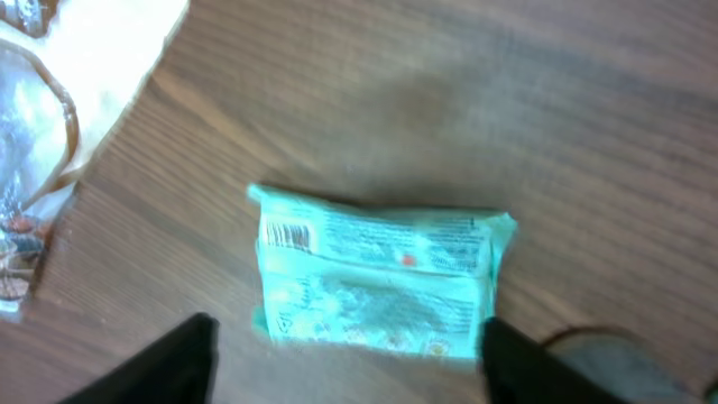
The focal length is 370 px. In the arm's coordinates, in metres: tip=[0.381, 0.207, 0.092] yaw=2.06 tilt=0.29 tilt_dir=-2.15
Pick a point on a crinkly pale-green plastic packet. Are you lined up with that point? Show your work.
Crinkly pale-green plastic packet: at (379, 275)
Spot straight below the gripper: (379, 247)
Gap right in the image ≈ 0.000 m
Gap up in the image ≈ -0.015 m
Image right, in the arm's axes = (cos(yaw), sin(yaw)) = (cos(2.06), sin(2.06)) = (-0.470, 0.883)
Image up, in the arm's axes = (-sin(yaw), cos(yaw)) = (-0.883, -0.470)
Move = gap right × image right + gap up × image up = 0.000 × (-0.470, 0.883) + (-0.015) × (-0.883, -0.470) = (0.013, 0.007) m
New position = tip + move = (0.381, 0.207) + (0.013, 0.007) = (0.394, 0.214) m
Length of the move = √(0.013² + 0.007²) = 0.015 m
Lined up (within 0.02 m)? 0.015 < 0.02, so yes
